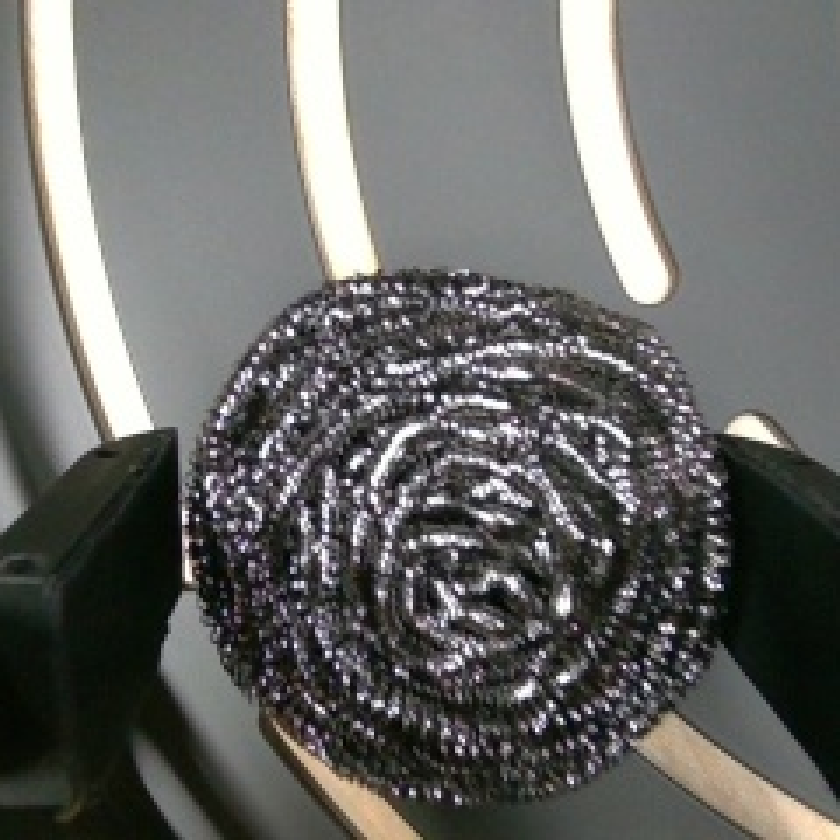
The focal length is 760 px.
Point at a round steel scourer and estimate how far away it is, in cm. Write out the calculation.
Location: (460, 516)
Opposite edges: (191, 495), (723, 580)
Span in pixels = √((723 − 191)² + (580 − 495)²) = 539 px
True span ≈ 5.6 cm
Distance = focal length × true span ÷ span in pixels = 760 × 5.6 ÷ 539 = 7.9 cm
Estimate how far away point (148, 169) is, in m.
0.116
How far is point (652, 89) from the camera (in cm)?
11.2
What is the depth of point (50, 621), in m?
0.062
